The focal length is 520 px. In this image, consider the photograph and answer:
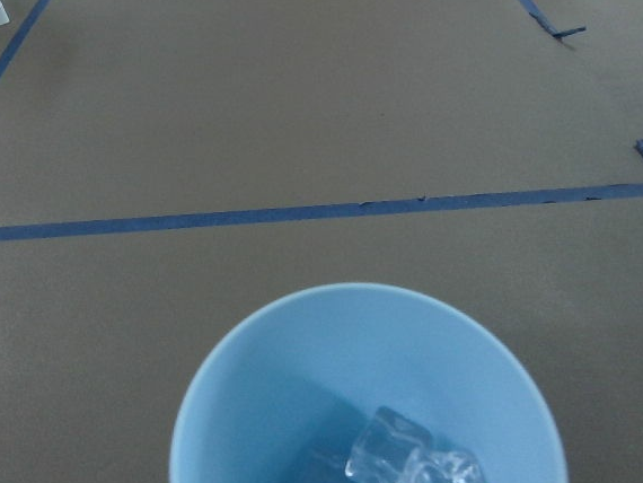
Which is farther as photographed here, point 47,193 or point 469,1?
point 469,1

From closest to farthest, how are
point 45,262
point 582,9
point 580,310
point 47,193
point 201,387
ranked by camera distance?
point 201,387, point 580,310, point 45,262, point 47,193, point 582,9

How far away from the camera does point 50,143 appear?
1.019 feet

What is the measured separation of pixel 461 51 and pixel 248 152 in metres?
0.182

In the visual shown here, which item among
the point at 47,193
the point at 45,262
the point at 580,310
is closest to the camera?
the point at 580,310

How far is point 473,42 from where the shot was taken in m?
0.386

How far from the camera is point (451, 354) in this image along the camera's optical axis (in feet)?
0.430

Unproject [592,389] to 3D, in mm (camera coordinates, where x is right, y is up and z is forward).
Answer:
(105, -57, 202)

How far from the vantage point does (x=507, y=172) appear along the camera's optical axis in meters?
0.288

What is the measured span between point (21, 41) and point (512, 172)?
14.40 inches

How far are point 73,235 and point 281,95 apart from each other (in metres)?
0.156

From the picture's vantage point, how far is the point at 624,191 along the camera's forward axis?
277mm

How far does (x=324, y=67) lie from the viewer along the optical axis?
0.365m

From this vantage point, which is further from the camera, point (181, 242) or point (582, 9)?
point (582, 9)

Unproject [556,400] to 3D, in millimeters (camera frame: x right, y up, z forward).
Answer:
(90, -60, 199)

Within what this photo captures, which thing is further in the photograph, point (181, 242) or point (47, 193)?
point (47, 193)

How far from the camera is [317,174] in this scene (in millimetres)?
289

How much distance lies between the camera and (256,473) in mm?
142

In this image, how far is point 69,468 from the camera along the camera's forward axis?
18.5 cm

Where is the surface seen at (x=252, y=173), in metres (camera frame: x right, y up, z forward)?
(-0.038, 0.038, 0.290)

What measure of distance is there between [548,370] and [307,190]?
0.477ft

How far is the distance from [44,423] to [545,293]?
0.695 ft

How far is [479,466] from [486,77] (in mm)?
286
